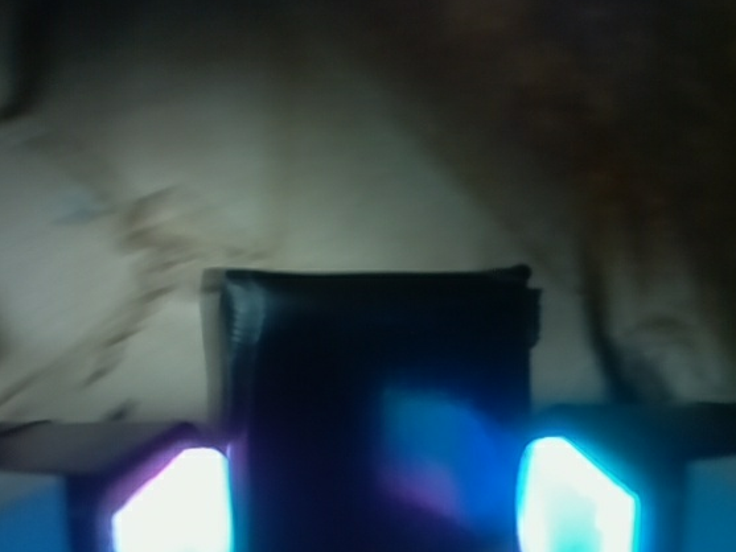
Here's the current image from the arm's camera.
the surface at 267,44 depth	0.094 m
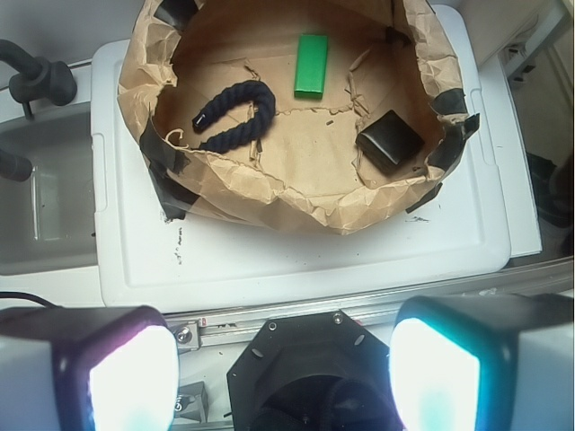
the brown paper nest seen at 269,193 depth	0.196 m
